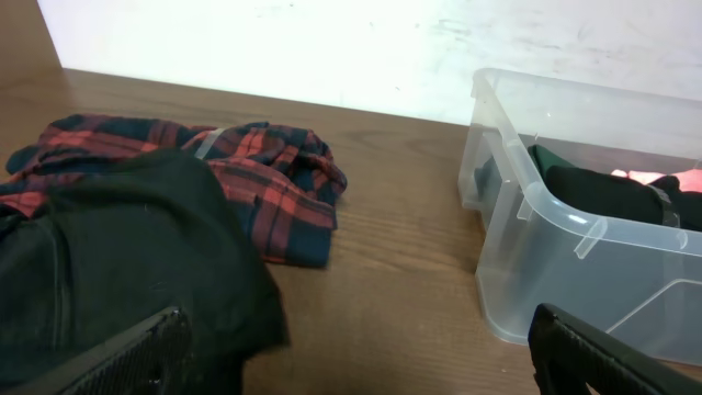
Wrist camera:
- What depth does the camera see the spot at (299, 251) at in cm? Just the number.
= 29.9
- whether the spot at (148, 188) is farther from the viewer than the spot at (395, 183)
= No
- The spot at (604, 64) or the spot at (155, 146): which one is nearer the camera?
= spot at (155, 146)
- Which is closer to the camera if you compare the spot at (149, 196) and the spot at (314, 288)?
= spot at (149, 196)
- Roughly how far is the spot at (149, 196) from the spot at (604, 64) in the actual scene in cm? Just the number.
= 63.1
